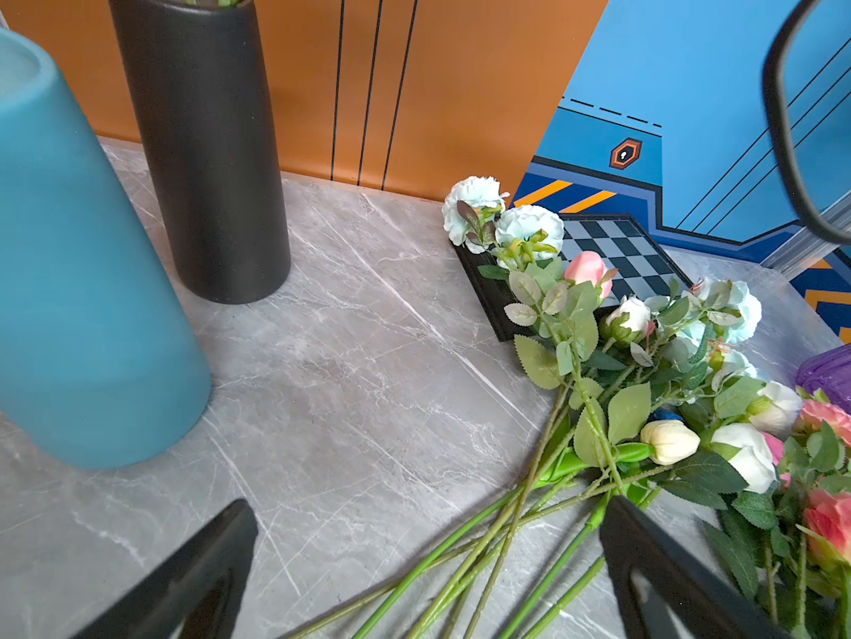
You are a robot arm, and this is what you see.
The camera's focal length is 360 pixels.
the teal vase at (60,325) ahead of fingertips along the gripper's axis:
0.068 m.
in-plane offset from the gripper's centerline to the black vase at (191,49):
Left 0.129 m, up 0.120 m.
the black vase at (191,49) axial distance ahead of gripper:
0.169 m.
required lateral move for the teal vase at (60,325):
Left.
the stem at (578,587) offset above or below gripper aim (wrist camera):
Down 0.196 m.
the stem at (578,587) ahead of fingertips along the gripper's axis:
0.086 m.
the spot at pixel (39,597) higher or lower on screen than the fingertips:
Lower.
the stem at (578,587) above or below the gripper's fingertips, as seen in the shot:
Below.
